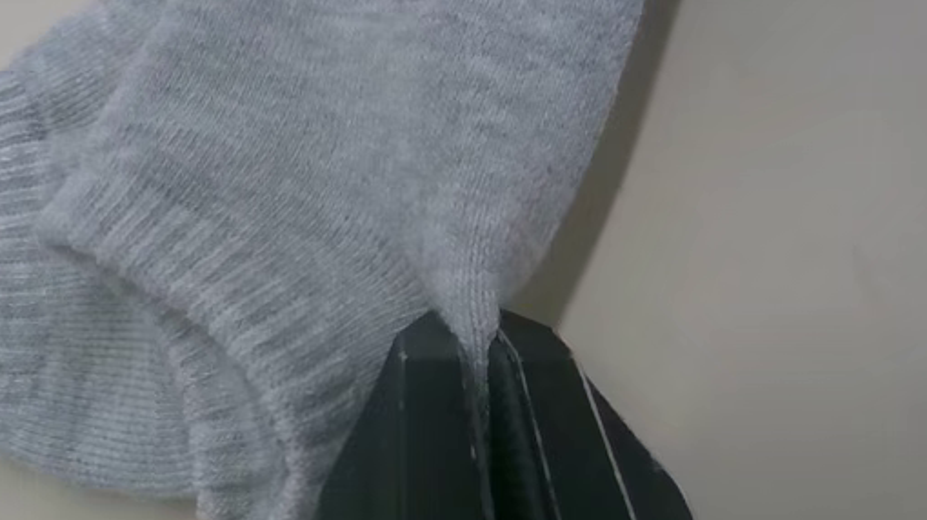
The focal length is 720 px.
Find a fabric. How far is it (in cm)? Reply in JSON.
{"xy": [340, 146], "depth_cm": 10.4}
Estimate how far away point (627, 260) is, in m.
0.102
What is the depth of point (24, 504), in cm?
10.6
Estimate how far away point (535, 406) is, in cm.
6.9
